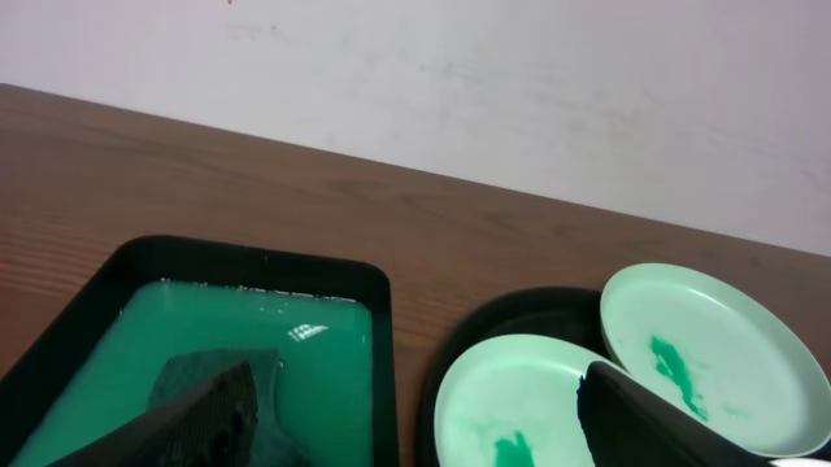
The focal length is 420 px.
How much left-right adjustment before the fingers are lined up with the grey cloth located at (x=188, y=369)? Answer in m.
0.127 m left to line up with the grey cloth located at (x=188, y=369).
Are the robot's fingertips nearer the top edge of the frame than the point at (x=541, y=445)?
Yes.
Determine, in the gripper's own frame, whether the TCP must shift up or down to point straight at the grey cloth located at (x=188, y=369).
To aim directly at the grey cloth located at (x=188, y=369), the end effector must shift, in its own frame, down.
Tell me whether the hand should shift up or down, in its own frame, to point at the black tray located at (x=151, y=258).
For pointing at the black tray located at (x=151, y=258), the required vertical shift in the gripper's own frame is down.
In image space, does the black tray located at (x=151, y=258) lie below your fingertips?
No.
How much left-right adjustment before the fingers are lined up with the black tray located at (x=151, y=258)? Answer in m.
0.192 m left to line up with the black tray located at (x=151, y=258).
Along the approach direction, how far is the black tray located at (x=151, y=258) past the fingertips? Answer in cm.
Looks like 19.2 cm.
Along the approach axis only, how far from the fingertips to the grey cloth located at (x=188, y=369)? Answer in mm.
Something like 105 mm.
